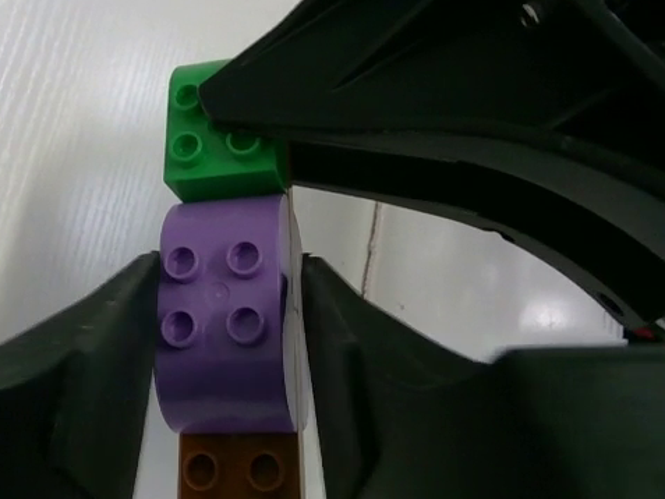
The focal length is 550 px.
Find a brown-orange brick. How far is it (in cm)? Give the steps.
Location: (237, 494)
Edge pixels: (180, 483), (299, 483)
Span in pixels = 299 - 180 = 119 px
Physical span ≈ 3.0 cm
Depth = focal length * physical span / span in pixels = 550 * 3.0 / 119 = 13.9 cm
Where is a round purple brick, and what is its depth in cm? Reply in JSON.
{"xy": [223, 326], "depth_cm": 13.1}
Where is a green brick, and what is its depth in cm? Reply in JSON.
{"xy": [209, 151], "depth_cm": 15.0}
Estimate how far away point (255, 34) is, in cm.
35.0
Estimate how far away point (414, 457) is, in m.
0.055
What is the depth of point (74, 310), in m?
0.104
